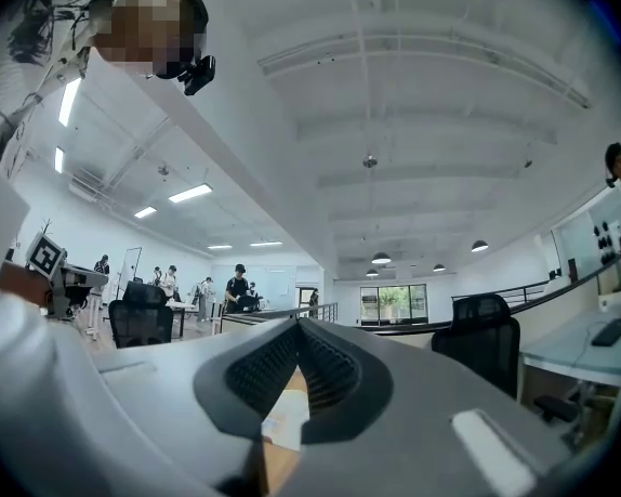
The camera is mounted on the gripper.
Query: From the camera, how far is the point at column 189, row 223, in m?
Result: 4.8 m, roughly.
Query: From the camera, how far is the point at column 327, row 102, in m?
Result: 1.8 m, roughly.
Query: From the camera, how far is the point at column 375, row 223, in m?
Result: 4.6 m, roughly.
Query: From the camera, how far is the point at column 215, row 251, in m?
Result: 6.1 m, roughly.
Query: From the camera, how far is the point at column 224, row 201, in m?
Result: 3.9 m, roughly.
